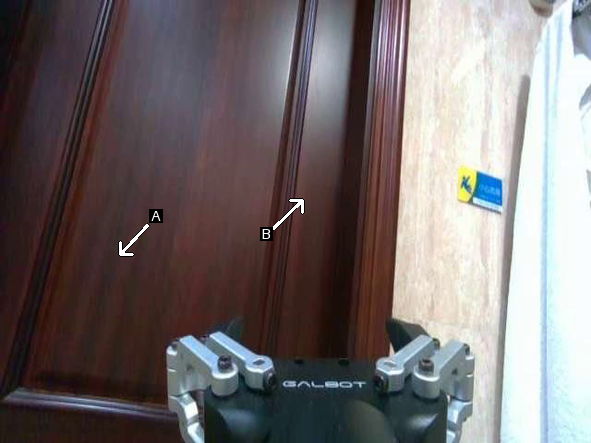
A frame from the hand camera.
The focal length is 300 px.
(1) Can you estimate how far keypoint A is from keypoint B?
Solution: Going straight from keypoint B to keypoint A covers 14.8 inches.
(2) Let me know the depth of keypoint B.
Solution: From the viewpoint of this photo, keypoint B is 26.5 inches away.
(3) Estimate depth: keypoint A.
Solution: The image puts keypoint A at a depth of 22.5 inches.
